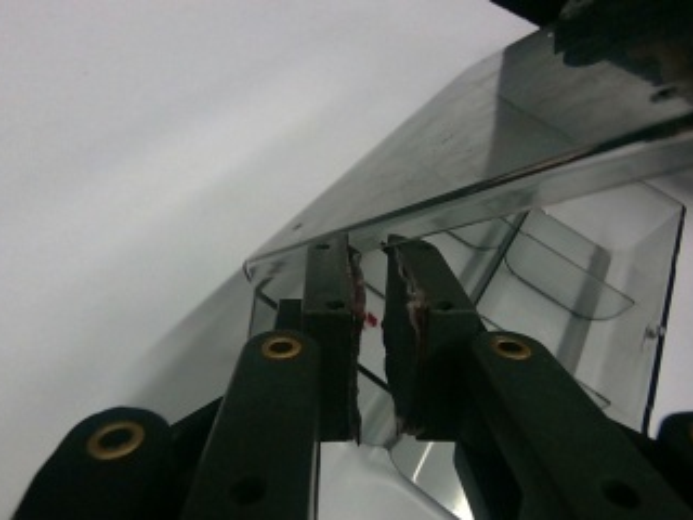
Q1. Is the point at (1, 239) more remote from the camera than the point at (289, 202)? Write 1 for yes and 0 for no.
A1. 0

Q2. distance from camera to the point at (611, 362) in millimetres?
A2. 212

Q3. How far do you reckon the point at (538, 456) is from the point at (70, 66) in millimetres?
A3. 288

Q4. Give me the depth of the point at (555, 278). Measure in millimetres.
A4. 242

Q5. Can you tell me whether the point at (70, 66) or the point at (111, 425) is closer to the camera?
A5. point at (111, 425)

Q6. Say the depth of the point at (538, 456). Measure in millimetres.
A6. 54

